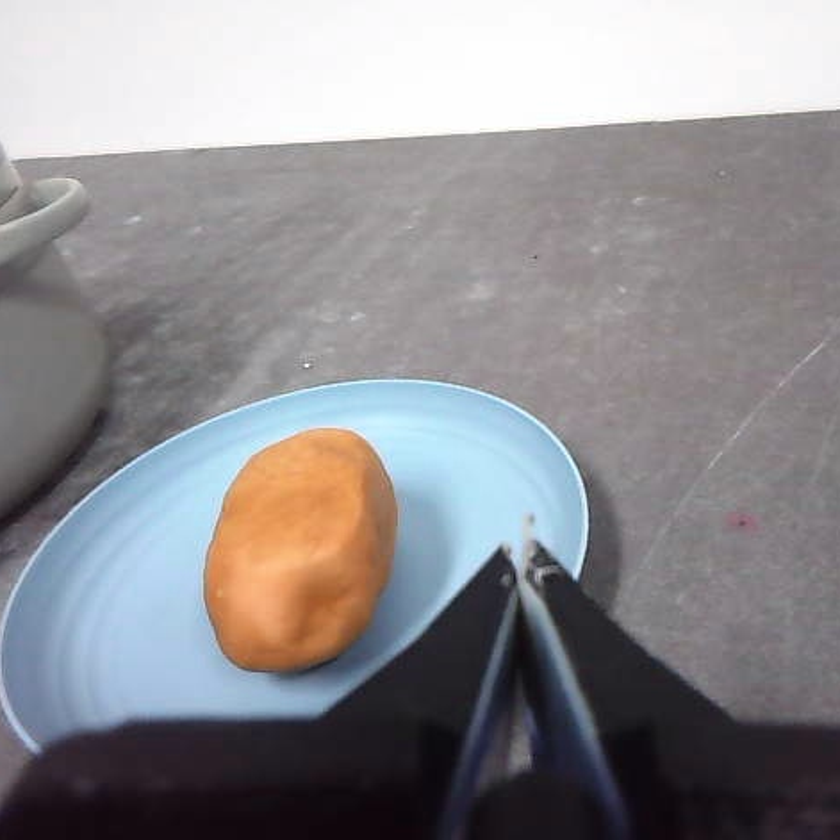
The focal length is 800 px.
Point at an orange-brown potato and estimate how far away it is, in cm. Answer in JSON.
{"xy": [300, 555], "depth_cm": 23.1}
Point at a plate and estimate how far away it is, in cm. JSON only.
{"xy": [106, 639], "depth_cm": 28.0}
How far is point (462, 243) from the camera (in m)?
0.56
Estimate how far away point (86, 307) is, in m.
0.38
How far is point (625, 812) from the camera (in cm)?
6.7
